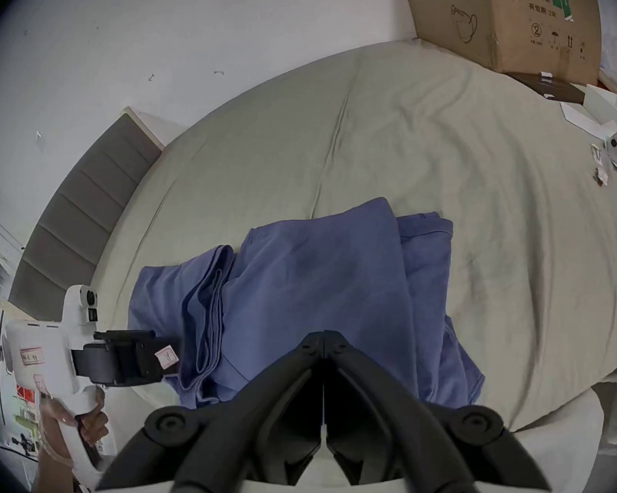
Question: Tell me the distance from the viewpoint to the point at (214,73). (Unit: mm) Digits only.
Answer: 787

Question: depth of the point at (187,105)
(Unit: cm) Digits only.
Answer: 91.2

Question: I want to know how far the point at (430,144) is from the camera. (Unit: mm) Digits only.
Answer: 236

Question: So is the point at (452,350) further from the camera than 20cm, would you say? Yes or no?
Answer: No

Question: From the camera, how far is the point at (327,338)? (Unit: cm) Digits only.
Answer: 9.5

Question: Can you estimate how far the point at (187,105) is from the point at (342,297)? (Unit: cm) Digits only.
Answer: 128.5

